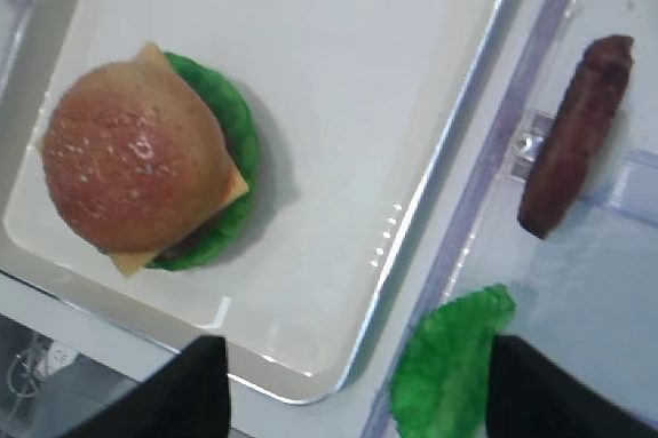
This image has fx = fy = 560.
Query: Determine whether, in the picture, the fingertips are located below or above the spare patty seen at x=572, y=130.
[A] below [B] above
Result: [A]
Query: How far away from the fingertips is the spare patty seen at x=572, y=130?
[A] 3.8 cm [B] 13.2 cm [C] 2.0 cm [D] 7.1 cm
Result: [B]
